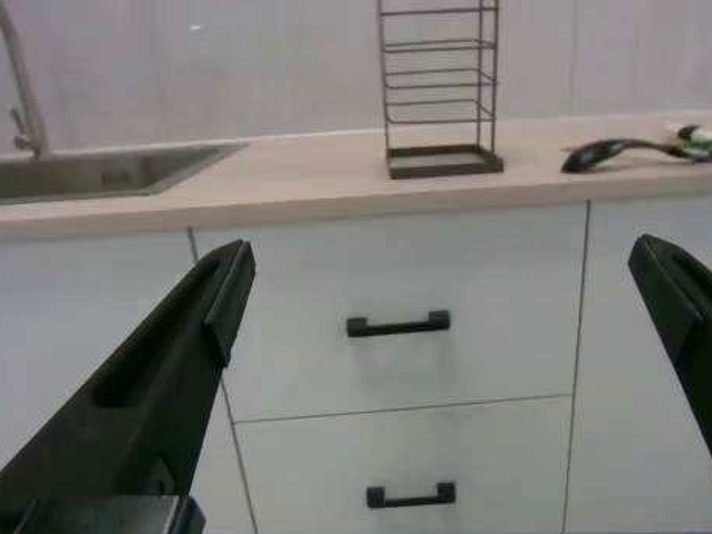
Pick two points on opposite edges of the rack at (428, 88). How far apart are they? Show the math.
Actual size ~ 22.8 cm
Opposite edges: (383, 89), (497, 87)
Size in the image = sqrt((497 - 383)**2 + (89 - 87)**2) = 114 px
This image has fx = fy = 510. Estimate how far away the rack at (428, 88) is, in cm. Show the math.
Distance = focal length * actual size / size in the image = 510 * 22.8 / 114 = 102.0 cm
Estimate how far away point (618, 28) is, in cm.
99.7
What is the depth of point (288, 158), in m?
0.707
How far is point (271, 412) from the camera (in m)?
0.530
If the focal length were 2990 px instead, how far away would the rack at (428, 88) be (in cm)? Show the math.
Distance = focal length * actual size / size in the image = 2990 * 22.8 / 114 = 598.0 cm
